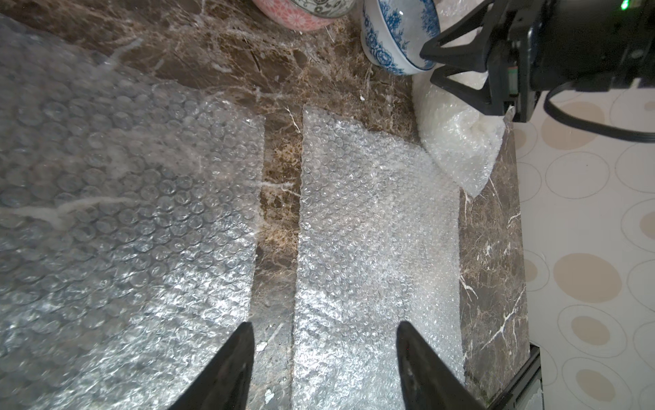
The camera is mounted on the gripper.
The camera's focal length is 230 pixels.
**How far laterally do the gripper fingers have to travel to be aligned with the blue-patterned bowl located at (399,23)?**
About 9.6 centimeters to the right.

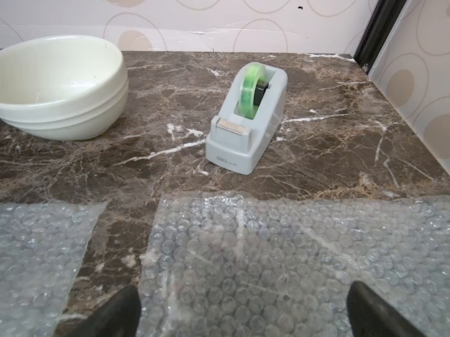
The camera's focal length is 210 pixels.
**How far laterally do the gripper fingers have to travel to be aligned with the bubble wrap located at (12,250)?**
About 17.1 centimeters to the left.

